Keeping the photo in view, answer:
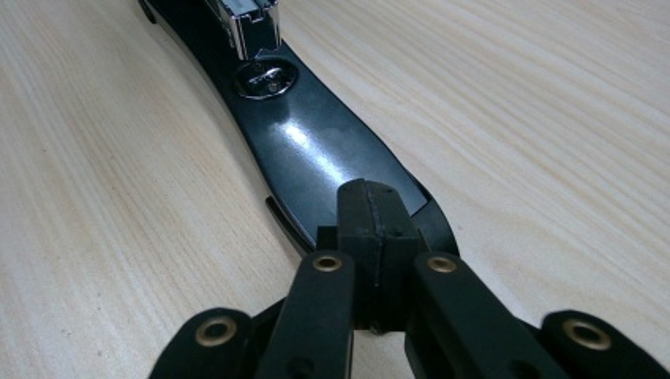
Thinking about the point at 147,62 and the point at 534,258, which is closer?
the point at 534,258

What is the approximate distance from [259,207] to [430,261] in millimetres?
78

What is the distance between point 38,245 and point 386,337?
4.97 inches

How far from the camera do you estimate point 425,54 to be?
179 mm

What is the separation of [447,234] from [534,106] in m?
0.096

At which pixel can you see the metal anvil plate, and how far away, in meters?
[269, 78], 0.146 meters

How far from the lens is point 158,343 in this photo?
4.25 inches

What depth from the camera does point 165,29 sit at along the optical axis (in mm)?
177

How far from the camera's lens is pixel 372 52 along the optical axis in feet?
0.583

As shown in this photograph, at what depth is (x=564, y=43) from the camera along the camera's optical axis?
187 mm

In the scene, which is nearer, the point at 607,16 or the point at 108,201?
the point at 108,201

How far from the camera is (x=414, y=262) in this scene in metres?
0.073

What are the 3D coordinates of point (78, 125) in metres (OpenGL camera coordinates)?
(-0.112, 0.028, -0.149)

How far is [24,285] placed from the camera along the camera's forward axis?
11.5 centimetres

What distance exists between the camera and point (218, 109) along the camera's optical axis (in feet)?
0.511

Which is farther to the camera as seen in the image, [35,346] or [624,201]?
[624,201]

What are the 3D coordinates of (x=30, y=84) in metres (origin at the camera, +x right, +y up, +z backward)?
(-0.142, 0.049, -0.159)

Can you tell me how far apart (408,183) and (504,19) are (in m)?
0.140

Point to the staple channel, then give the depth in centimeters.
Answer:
[245, 24], 12.1 centimeters
